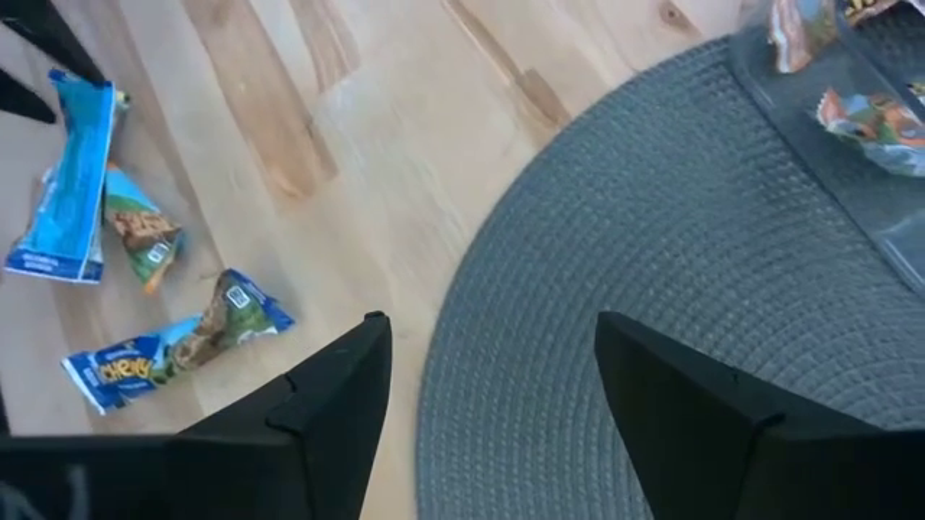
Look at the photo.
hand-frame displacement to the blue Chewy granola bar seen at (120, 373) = 19.1 cm left, 8.9 cm down, 11.5 cm forward
